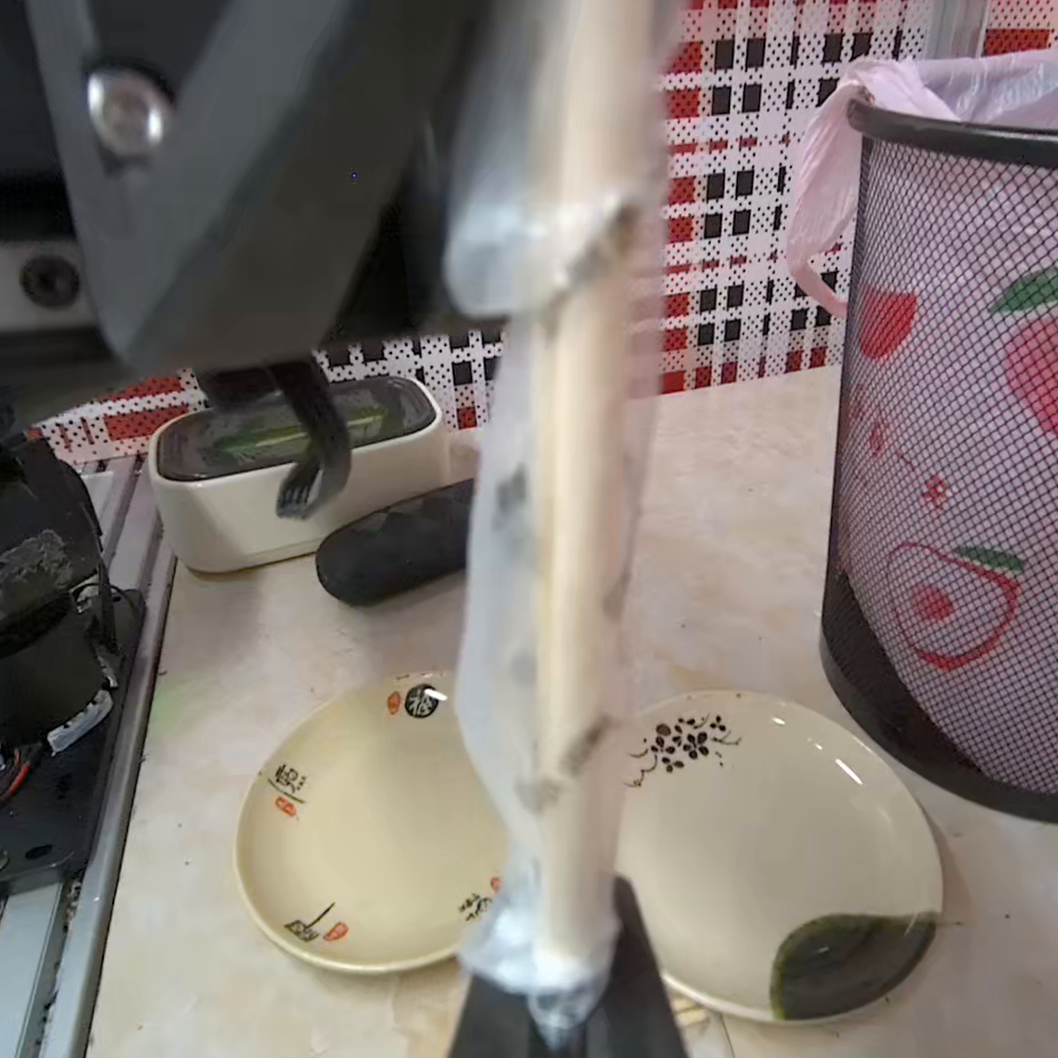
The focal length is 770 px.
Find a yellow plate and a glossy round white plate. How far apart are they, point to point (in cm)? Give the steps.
Yellow plate: pixel (369, 830), depth ≈ 35.6 cm
Glossy round white plate: pixel (780, 868), depth ≈ 33.4 cm
Difference in the image plane ≈ 18.5 cm
Depth difference = 35.6 - 33.4 = 2.2 cm
Straight-line distance = sqrt(difference in the image plane^2 + depth difference^2) = sqrt(18.5^2 + 2.2^2) = 18.6 cm
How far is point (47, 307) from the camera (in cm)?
9.4
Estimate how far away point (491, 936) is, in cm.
7.7
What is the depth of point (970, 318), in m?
0.277
